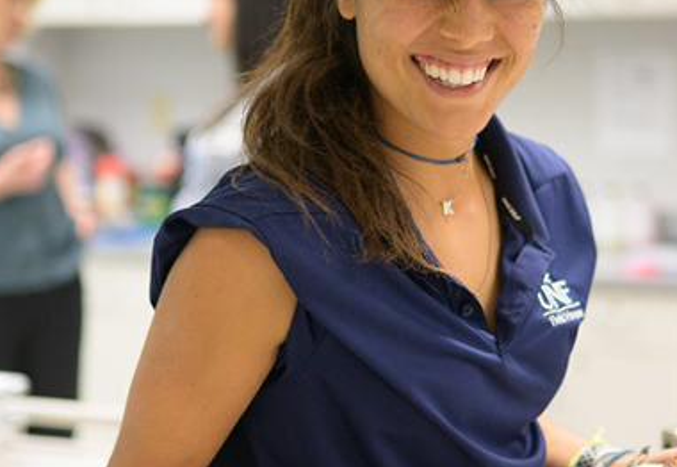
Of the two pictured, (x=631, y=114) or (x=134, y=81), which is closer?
(x=631, y=114)

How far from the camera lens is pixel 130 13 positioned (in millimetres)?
4839

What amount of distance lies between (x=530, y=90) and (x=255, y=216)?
3.44 metres

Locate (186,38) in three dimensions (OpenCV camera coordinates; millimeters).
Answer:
(-539, -693, 5127)

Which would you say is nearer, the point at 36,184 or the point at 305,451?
the point at 305,451

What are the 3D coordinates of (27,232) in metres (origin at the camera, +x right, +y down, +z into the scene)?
(-0.78, 0.00, 3.62)

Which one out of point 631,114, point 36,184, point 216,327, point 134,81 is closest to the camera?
point 216,327

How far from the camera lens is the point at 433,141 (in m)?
1.39

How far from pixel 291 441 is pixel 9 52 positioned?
3835mm

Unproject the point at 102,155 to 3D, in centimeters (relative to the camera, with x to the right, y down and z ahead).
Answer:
(-85, -28, 520)

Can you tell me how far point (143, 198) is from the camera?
16.5 feet

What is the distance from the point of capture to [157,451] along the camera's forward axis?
1212 mm

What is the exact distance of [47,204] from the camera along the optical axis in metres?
3.67

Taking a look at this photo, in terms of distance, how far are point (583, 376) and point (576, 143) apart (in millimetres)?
904

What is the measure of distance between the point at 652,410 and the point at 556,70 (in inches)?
48.8

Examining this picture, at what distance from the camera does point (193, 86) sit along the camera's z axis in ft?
16.9

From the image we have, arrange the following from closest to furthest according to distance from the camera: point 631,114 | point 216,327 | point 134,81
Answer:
point 216,327 < point 631,114 < point 134,81

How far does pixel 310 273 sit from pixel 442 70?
0.22 meters

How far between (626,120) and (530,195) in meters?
3.05

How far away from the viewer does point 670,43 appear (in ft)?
14.3

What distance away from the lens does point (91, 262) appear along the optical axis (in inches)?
182

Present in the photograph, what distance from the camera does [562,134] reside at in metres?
4.55

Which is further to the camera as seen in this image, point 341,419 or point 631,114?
point 631,114
